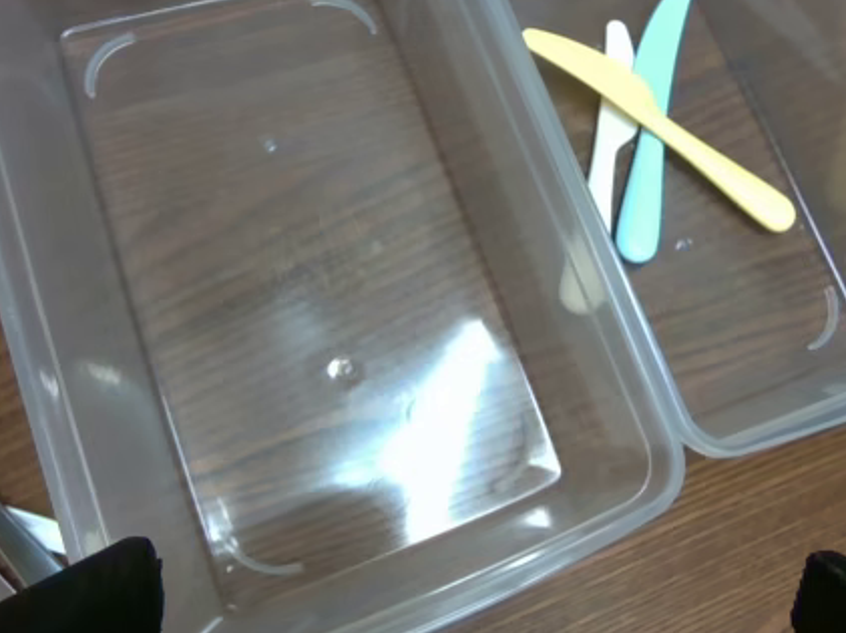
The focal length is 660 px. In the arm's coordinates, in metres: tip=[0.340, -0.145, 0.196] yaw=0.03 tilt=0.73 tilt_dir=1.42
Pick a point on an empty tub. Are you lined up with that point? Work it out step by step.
Empty tub: pixel (300, 280)
Where the gripper would land if lowered straight down: (406, 530)
Error right in the picture ≈ -0.055 m
Error up in the picture ≈ 0.115 m
Picture right, in the arm's axes = (cos(yaw), sin(yaw)) = (cos(0.03), sin(0.03)) = (1.000, 0.030)
Picture up, in the arm's axes = (-sin(yaw), cos(yaw)) = (-0.030, 1.000)
Move = error right × picture right + error up × picture up = -0.055 × (1.000, 0.030) + 0.115 × (-0.030, 1.000) = (-0.058, 0.113) m
Goal = tip + move = (0.340, -0.145) + (-0.058, 0.113) = (0.282, -0.032) m
Length of the move = √((-0.058)² + 0.113²) = 0.127 m
Lined up (within 0.02 m)? 0.127 ≥ 0.02, so no
